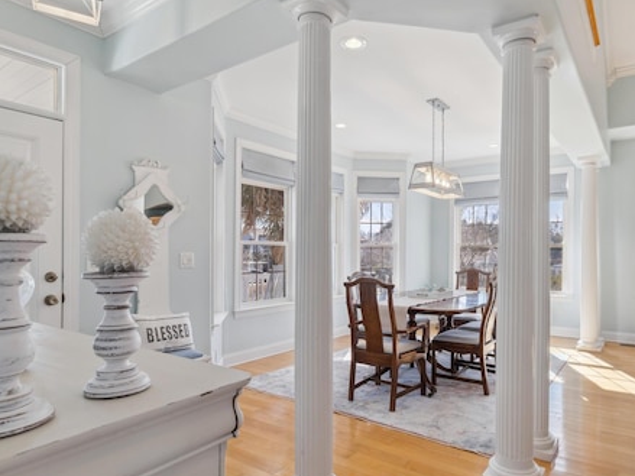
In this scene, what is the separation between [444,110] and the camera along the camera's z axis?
456 centimetres

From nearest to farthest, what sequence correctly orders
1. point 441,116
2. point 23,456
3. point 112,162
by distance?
1. point 23,456
2. point 112,162
3. point 441,116

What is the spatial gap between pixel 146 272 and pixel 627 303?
621 centimetres

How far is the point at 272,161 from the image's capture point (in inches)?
209

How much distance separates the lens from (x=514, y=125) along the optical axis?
6.89 ft

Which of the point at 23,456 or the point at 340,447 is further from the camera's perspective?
the point at 340,447

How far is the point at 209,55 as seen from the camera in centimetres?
277

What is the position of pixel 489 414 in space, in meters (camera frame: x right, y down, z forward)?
(1.32, 1.35, 3.00)

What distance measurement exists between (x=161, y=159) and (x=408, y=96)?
246 cm

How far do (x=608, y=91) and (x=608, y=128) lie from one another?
1.47 ft

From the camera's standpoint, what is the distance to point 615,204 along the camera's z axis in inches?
205

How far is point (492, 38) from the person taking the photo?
231cm

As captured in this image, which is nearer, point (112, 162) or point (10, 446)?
point (10, 446)

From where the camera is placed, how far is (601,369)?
4046mm

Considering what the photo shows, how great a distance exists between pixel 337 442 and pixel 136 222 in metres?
2.35

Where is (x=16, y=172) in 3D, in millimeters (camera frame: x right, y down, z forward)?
(-440, -95, 664)

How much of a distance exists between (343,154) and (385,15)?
13.5ft

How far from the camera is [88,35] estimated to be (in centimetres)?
312

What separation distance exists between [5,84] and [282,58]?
6.22 feet

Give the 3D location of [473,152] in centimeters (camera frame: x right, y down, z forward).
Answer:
(251, -136, 640)

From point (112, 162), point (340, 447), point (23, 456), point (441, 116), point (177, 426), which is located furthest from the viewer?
point (441, 116)

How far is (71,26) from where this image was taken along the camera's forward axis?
9.95 feet

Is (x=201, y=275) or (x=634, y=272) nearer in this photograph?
(x=201, y=275)
